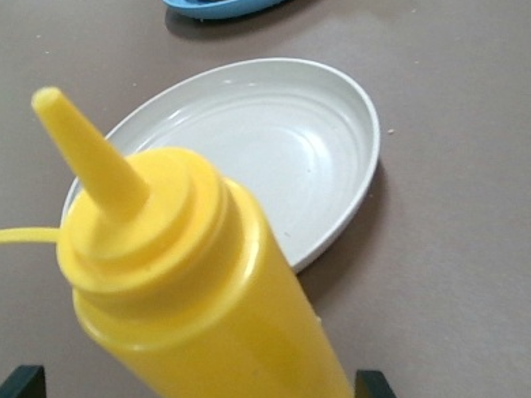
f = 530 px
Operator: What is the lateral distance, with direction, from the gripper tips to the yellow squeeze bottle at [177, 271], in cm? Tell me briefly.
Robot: Around 0.1 cm left.
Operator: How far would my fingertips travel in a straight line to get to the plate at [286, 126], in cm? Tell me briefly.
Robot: 20.7 cm, roughly.
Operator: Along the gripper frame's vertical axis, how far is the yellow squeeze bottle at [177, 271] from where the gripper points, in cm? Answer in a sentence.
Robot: Move 5.3 cm up.
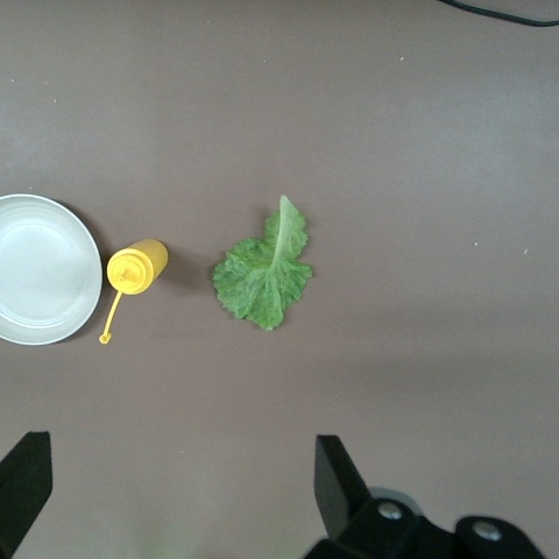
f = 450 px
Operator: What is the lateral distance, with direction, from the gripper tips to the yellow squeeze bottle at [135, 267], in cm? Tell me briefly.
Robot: Around 6.7 cm left.
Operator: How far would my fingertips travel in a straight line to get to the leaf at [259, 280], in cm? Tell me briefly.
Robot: 42.3 cm, roughly.
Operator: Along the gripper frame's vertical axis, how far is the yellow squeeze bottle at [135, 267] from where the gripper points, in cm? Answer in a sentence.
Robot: Move 4.0 cm up.
